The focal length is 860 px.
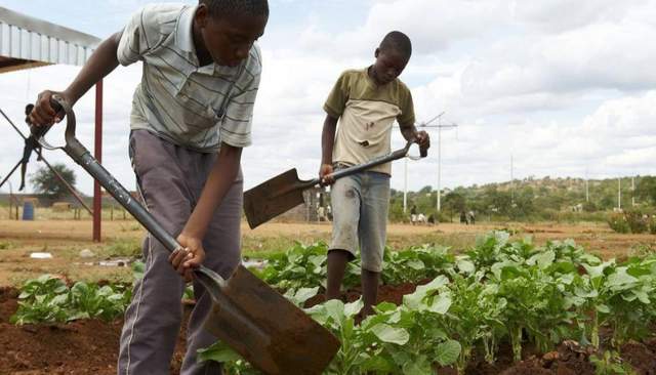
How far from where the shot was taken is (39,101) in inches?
113

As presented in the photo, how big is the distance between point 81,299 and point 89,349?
0.51 metres

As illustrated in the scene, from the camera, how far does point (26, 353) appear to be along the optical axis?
12.6 feet

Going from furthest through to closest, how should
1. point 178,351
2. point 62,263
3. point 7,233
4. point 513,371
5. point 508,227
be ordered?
point 508,227
point 7,233
point 62,263
point 178,351
point 513,371

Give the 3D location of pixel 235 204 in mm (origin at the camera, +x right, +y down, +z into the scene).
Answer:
(-344, 63, 3176)

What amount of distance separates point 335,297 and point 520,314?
1166 millimetres

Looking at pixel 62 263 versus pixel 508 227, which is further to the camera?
pixel 508 227

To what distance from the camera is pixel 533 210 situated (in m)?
32.4

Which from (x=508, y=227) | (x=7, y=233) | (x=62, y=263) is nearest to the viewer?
(x=62, y=263)

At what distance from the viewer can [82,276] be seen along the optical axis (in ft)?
24.4

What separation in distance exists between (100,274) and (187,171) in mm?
4739

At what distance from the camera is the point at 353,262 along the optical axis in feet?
18.1

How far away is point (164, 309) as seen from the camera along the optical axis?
2.88 m

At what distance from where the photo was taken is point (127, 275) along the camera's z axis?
7.25 meters

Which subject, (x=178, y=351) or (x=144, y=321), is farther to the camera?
(x=178, y=351)

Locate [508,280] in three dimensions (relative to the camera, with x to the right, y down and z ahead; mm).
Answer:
(767, 393, 3633)

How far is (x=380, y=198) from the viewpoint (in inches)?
182

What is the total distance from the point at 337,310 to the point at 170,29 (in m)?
1.12

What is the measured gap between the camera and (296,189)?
4.75 metres

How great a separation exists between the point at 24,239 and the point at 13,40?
3.48m

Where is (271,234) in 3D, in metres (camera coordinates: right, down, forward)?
(-1.14, 0.94, 17.20)

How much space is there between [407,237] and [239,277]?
13.4 metres
